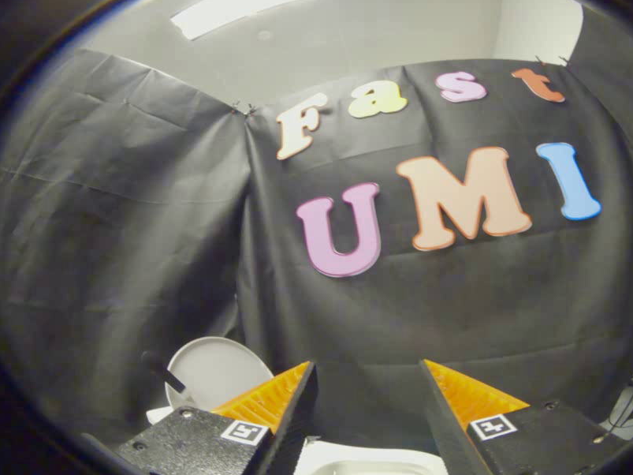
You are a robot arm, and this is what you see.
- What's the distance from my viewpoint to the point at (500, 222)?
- 0.575 metres
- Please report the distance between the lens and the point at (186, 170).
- 0.953 metres
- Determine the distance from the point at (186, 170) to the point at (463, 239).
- 1.085 metres
